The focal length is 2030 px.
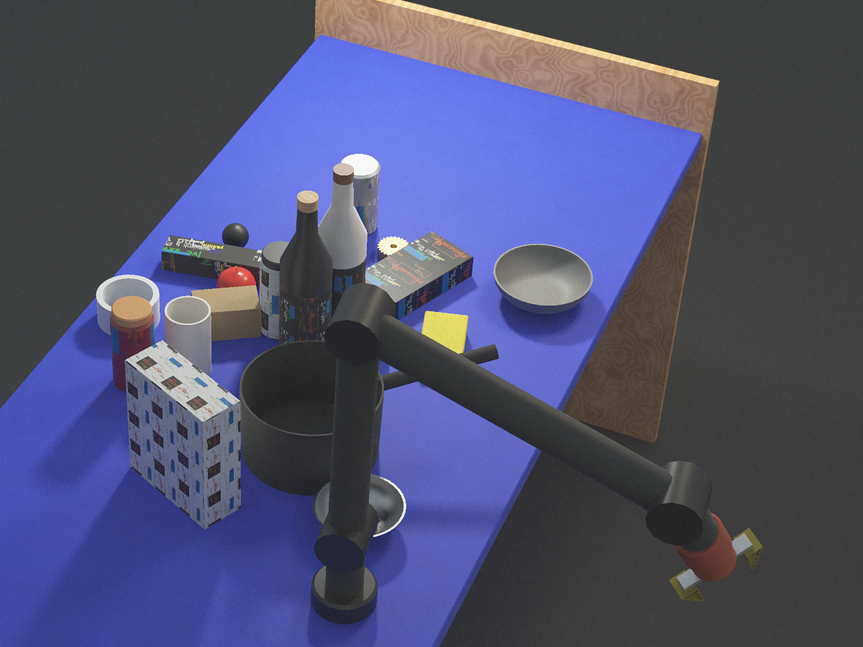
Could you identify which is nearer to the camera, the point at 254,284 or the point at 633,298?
the point at 254,284

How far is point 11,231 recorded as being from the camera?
174.09 inches

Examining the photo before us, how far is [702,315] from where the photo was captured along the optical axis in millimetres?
4333

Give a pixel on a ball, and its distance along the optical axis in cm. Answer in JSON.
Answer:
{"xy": [235, 235], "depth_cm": 318.9}

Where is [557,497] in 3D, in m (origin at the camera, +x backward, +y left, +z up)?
(-3.882, -0.241, -0.332)

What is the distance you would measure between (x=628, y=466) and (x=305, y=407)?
0.75 metres

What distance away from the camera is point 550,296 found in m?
3.17

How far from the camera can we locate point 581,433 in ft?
7.58

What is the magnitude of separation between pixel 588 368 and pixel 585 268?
0.81 metres

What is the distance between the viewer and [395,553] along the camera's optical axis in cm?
272.8

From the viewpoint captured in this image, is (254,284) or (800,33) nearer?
(254,284)

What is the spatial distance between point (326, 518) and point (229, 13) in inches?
111.15

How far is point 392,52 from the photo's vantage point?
3694 millimetres

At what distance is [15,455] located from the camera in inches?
111.46

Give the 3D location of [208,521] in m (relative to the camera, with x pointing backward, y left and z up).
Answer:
(-2.737, 0.301, -0.267)

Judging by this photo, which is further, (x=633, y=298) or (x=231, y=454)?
(x=633, y=298)

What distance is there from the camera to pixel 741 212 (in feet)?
15.20

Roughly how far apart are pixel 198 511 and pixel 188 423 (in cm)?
14.9
